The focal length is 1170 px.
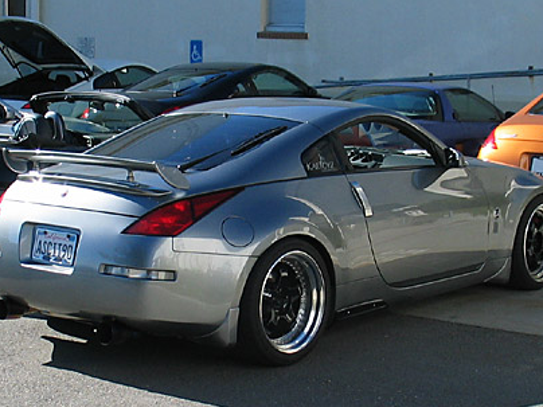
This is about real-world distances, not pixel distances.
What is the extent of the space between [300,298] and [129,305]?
106 centimetres

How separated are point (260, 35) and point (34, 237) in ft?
49.7

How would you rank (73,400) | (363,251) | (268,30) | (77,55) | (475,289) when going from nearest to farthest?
(73,400)
(363,251)
(475,289)
(77,55)
(268,30)

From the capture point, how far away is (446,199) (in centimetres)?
737

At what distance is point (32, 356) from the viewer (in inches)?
252

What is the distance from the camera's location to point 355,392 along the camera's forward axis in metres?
5.83

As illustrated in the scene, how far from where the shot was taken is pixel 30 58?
17.2 metres

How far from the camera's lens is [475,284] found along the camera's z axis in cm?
775

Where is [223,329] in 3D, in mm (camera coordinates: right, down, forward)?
(-242, 639, 5918)

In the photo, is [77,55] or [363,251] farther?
[77,55]

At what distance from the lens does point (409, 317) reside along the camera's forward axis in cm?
745

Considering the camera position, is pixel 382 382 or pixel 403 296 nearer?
pixel 382 382

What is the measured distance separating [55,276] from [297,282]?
51.6 inches

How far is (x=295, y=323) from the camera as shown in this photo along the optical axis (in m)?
6.36

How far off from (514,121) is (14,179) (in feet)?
15.6

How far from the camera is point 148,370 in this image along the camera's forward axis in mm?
6193

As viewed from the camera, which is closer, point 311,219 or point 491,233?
point 311,219

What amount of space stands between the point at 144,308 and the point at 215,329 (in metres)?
0.40

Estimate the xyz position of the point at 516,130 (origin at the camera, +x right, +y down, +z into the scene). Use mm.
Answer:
(2149, -637, 10377)

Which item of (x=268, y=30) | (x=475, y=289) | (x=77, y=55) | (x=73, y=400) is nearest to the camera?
(x=73, y=400)

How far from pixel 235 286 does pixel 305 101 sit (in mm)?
1861

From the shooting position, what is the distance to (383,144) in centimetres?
751

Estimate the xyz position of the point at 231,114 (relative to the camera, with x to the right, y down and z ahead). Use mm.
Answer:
(-238, -531, 6993)
